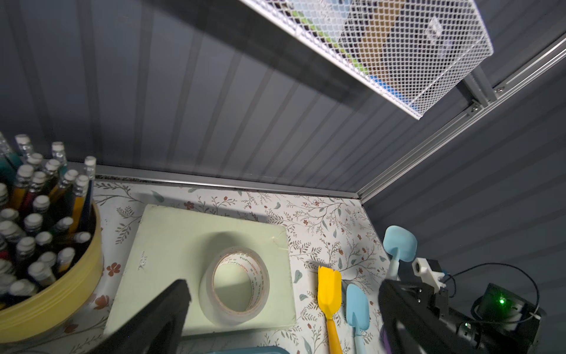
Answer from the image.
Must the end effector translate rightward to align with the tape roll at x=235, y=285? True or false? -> False
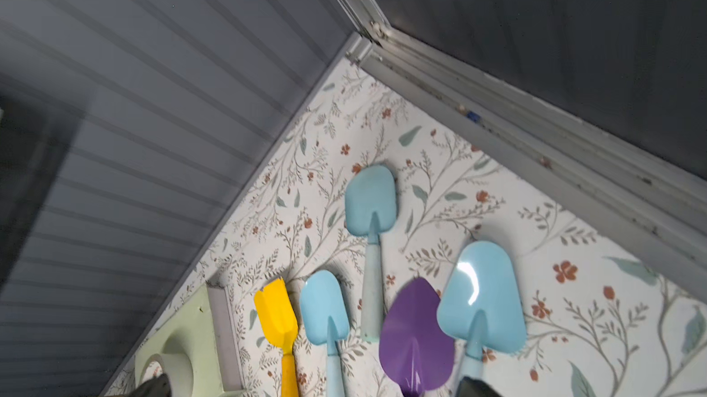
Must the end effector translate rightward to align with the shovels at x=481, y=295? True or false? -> True
